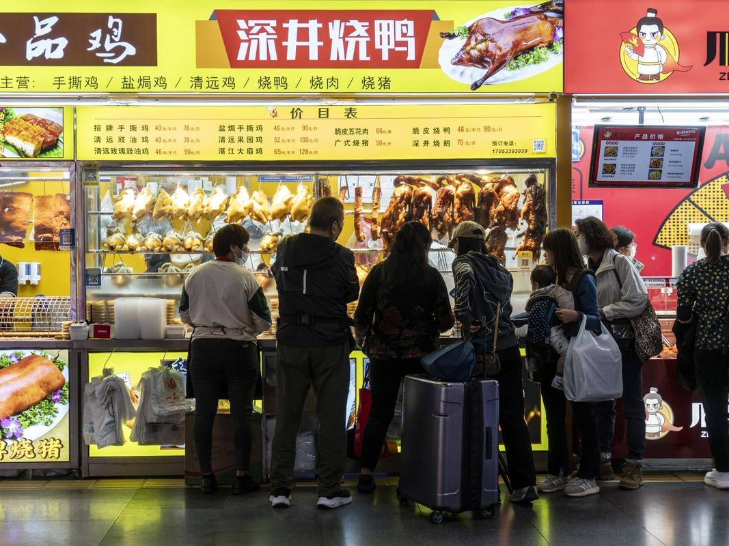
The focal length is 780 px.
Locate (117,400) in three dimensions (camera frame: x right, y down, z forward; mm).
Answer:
(-1768, 916, 5519)

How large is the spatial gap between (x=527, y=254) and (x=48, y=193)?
3.84 metres

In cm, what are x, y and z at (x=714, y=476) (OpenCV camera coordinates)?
(246, 143, 552)

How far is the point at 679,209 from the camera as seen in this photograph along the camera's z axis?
8.49 metres

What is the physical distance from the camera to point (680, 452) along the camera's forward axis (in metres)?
5.95

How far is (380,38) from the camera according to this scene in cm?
588

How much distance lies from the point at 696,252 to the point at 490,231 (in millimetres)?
2468

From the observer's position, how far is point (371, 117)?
604 centimetres

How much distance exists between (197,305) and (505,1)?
3239 mm

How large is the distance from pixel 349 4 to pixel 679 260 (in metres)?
3.48

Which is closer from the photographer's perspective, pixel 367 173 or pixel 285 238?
pixel 285 238

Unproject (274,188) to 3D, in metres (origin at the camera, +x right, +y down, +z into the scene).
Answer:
(-0.73, -0.69, 6.32)

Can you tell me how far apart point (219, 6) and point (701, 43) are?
367cm

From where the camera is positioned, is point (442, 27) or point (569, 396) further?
point (442, 27)

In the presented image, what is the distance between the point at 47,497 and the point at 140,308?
1428 millimetres

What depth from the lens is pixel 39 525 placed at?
15.2 feet

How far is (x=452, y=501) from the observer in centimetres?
461

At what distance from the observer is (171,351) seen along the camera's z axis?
18.8ft

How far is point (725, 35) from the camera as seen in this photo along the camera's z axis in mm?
6015

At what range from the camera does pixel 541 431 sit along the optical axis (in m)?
5.99

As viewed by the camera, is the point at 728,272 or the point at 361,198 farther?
the point at 361,198
